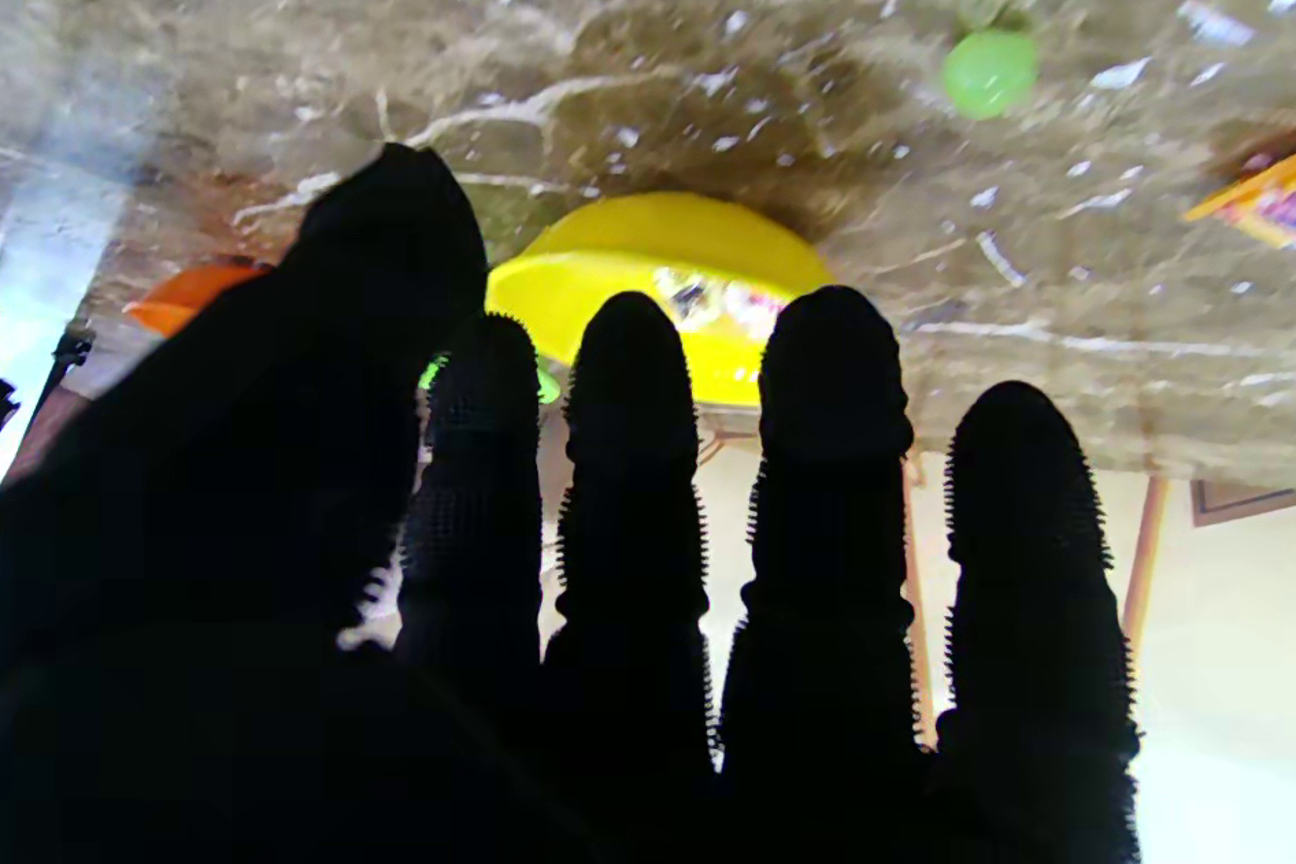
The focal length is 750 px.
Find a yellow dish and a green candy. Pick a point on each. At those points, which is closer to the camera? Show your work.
Yellow dish: pixel (682, 249), depth ≈ 23.3 cm
Green candy: pixel (993, 60), depth ≈ 16.4 cm
Depths: 16.4 < 23.3
Closer to the camera: green candy
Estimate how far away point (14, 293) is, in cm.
70.8
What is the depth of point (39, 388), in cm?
99.6
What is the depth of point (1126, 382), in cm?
34.2
